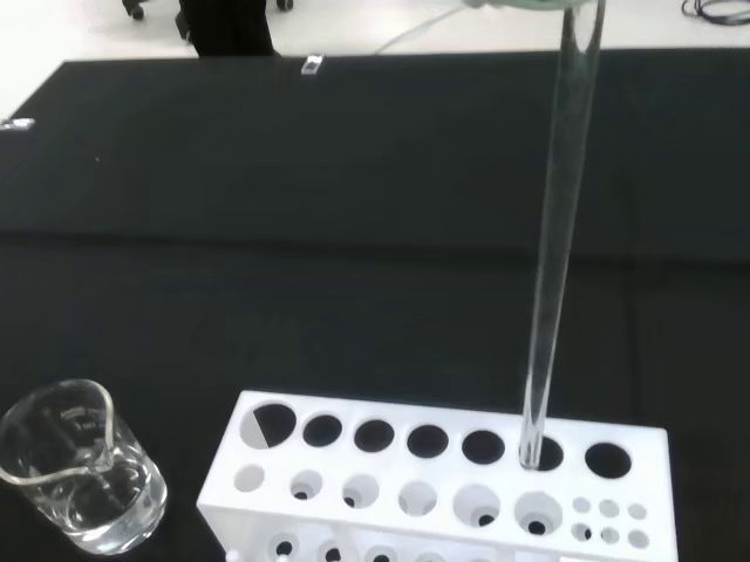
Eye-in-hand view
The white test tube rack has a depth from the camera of 0.366 m.
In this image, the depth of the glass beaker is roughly 0.448 m.
